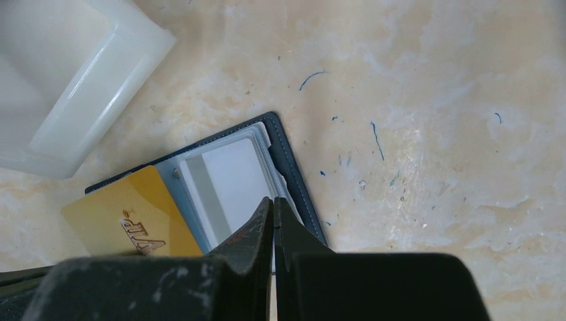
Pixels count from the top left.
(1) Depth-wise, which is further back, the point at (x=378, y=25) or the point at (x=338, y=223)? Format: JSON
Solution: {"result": "point at (x=338, y=223)"}
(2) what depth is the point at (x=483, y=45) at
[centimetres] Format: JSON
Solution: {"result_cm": 15.4}
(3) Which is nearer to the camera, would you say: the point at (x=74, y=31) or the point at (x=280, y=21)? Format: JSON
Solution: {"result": "point at (x=280, y=21)"}
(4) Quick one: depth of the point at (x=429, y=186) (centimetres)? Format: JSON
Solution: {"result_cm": 17.5}
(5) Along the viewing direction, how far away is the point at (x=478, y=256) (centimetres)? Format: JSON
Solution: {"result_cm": 17.8}
